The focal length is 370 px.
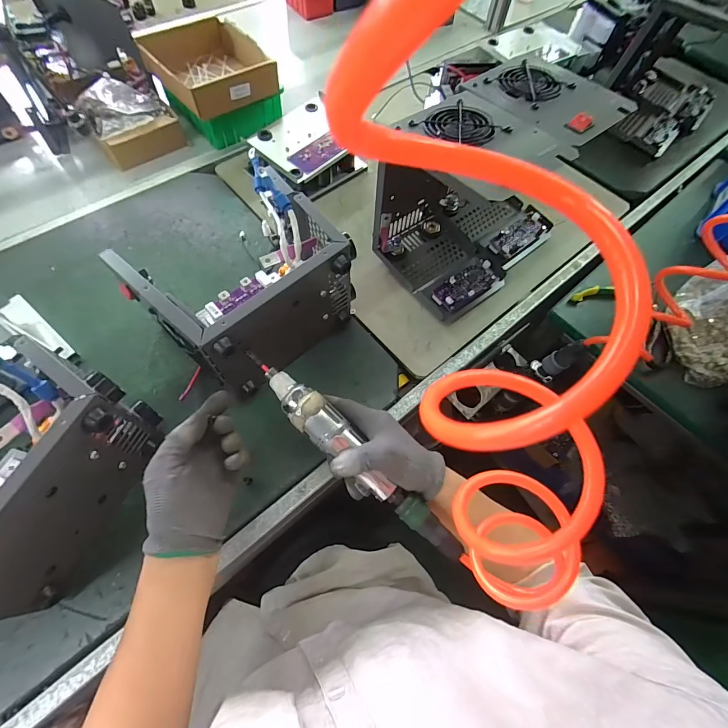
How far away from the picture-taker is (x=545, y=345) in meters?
0.67

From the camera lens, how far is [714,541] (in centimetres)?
71.7

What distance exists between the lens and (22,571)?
0.34 m

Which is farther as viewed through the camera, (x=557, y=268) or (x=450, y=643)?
(x=557, y=268)

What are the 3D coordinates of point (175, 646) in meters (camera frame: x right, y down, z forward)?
(-0.157, 0.236, 0.307)

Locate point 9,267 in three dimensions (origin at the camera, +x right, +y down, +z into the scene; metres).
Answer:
(-0.551, -0.150, 0.572)

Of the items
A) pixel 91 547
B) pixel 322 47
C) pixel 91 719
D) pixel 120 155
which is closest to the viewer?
pixel 91 719

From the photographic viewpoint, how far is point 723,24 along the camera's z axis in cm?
61.8

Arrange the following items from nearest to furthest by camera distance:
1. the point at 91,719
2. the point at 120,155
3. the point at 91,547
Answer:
the point at 91,719, the point at 91,547, the point at 120,155

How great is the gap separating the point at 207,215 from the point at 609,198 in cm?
76.1

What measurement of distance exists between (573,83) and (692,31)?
484mm

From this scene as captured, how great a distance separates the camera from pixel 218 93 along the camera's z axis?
0.65 metres

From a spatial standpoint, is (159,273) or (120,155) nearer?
(159,273)

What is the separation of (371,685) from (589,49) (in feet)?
4.09

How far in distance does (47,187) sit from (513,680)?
3.336ft

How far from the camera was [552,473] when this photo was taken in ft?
3.07

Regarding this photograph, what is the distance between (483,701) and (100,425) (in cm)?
37.8

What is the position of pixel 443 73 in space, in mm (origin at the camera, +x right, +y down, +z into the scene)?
(160, -581, 735)

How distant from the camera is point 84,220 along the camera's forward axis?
2.116ft

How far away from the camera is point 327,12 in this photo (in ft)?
3.20

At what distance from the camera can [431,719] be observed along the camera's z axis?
242 mm

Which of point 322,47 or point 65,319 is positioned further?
point 322,47

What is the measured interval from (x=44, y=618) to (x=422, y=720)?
0.40 meters
